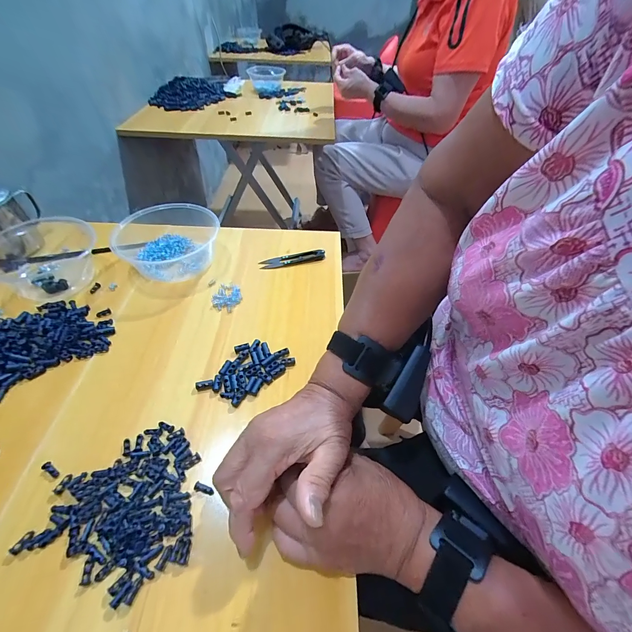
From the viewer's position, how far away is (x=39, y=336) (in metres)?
0.37

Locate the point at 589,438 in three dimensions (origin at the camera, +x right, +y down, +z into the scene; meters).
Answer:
(0.135, 0.061, 0.155)

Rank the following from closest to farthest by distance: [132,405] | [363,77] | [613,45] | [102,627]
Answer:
1. [613,45]
2. [102,627]
3. [132,405]
4. [363,77]

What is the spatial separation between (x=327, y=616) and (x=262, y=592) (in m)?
0.05

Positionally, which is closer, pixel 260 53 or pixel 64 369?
pixel 64 369

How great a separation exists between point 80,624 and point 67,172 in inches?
31.24

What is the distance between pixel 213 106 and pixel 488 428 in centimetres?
114.4

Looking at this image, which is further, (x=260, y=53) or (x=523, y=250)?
(x=260, y=53)

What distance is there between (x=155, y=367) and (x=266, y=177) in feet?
3.74

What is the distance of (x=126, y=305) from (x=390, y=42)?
204.8 cm

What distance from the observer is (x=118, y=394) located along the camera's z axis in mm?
338

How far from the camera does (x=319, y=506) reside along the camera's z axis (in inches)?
8.05

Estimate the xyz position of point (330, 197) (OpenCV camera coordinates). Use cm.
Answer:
(5.0, -40.2, 106.2)

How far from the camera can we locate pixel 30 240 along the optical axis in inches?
18.86

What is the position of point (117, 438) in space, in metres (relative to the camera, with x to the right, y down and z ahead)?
(-0.192, 0.119, 0.304)

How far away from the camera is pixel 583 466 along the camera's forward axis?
15.5cm

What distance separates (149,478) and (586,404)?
1.074 ft

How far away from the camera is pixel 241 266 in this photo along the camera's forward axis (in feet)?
1.58

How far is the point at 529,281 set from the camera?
0.555ft

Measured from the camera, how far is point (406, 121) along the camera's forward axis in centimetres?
89.1

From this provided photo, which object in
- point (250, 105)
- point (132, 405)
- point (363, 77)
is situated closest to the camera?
point (132, 405)

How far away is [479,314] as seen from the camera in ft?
0.69

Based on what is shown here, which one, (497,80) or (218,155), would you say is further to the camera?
(218,155)
